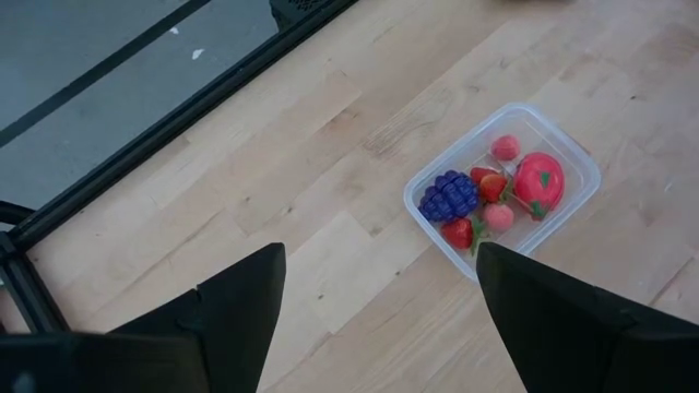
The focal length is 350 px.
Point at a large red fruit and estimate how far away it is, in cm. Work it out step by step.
Pixel: (540, 179)
Opposite edges: (522, 159), (556, 204)
Apparent size = sqrt((556 - 522)^2 + (204 - 159)^2) = 56 px
Actual size ≈ 5.5 cm
Distance from the camera = focal length * actual size / apparent size = 350 * 5.5 / 56 = 34.4 cm
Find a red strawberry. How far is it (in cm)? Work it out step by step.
Pixel: (494, 183)
Opposite edges: (493, 175), (493, 202)
Apparent size = 202 - 175 = 27 px
Actual size ≈ 2.7 cm
Distance from the camera = focal length * actual size / apparent size = 350 * 2.7 / 27 = 35.0 cm
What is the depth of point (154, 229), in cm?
40.3
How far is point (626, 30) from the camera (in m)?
0.444
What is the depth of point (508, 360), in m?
0.345
